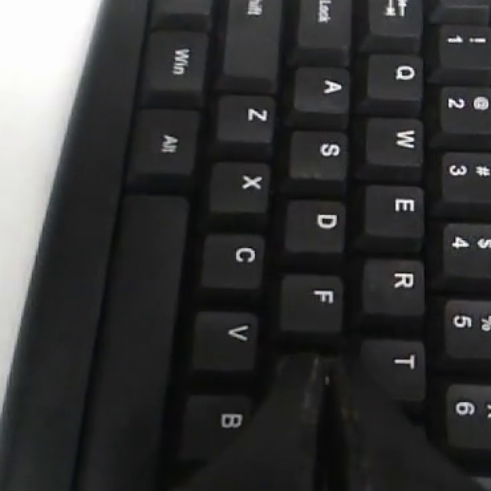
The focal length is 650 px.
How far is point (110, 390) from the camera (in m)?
0.146
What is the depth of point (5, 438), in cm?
14.8
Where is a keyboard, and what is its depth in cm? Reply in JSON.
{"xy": [329, 158], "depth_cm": 16.3}
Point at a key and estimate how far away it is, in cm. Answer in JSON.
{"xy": [162, 165], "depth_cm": 16.2}
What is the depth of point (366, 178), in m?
0.163
